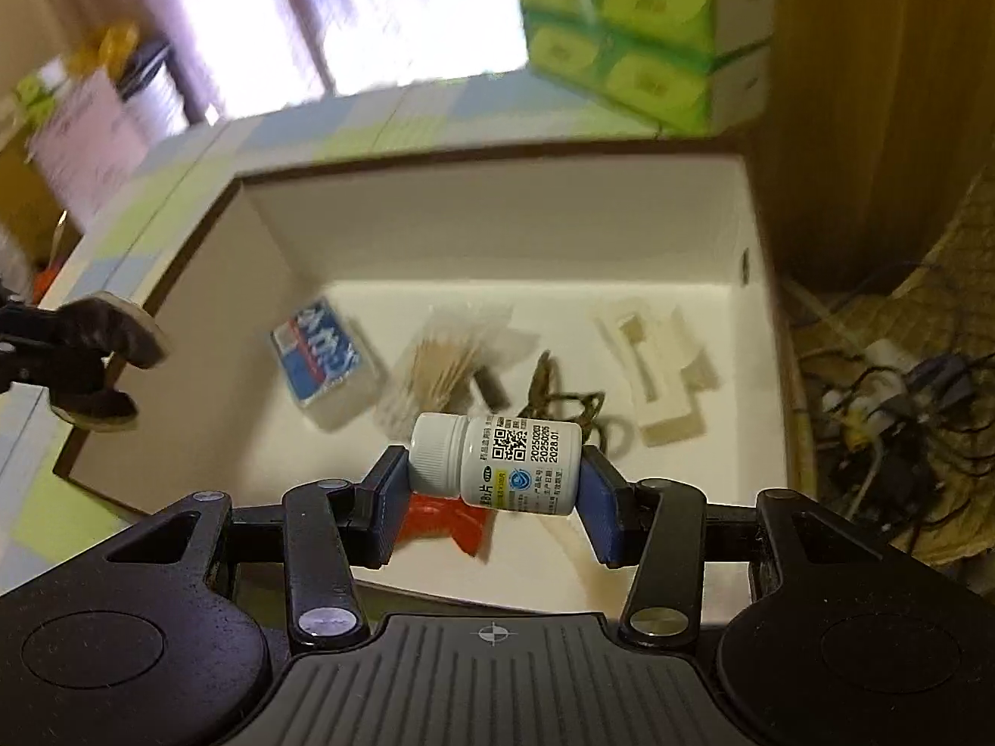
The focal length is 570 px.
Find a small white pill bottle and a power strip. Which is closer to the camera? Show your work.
Small white pill bottle: at (499, 466), depth ≈ 13.1 cm
Power strip: at (888, 398), depth ≈ 50.9 cm
Depths: 13.1 < 50.9
Closer to the camera: small white pill bottle
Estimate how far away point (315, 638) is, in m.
0.054
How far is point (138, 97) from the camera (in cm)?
128.1
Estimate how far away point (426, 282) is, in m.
0.419
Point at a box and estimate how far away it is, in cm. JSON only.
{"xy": [495, 201], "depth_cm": 34.5}
